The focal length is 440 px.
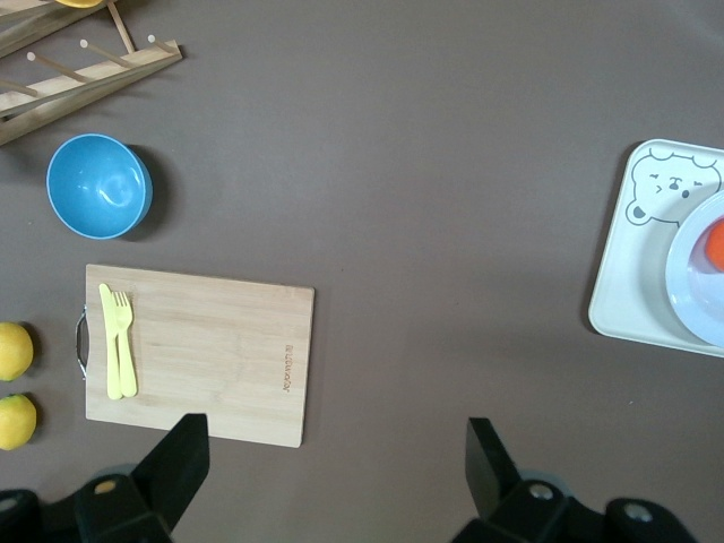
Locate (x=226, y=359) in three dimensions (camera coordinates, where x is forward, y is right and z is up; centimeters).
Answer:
(63.1, -20.0, -11.9)

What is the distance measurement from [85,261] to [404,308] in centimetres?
46.8

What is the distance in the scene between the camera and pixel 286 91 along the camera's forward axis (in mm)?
587

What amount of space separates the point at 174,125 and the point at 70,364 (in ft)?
1.29

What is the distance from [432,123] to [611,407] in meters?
0.47

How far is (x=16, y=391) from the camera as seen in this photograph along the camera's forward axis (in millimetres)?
669

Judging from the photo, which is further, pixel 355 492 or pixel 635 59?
pixel 355 492

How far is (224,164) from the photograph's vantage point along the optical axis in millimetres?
605

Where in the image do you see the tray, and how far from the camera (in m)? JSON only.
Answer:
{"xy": [634, 283], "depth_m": 0.596}

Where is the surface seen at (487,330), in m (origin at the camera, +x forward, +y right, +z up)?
(0.619, 0.171, -0.077)

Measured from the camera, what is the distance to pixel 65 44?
59.5 cm

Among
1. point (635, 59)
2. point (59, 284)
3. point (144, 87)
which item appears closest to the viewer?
point (635, 59)

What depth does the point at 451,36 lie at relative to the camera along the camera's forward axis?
0.57 meters

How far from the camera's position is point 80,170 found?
1.914 feet

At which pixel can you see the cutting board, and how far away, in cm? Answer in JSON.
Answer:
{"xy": [204, 351], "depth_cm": 63.1}

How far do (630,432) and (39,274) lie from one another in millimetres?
894

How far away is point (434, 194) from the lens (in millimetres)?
596

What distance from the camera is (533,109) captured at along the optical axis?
1.887 ft

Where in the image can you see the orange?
[715, 243]

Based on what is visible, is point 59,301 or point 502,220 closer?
point 502,220

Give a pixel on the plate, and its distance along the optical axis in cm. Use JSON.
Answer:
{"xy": [690, 272], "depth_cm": 59.0}
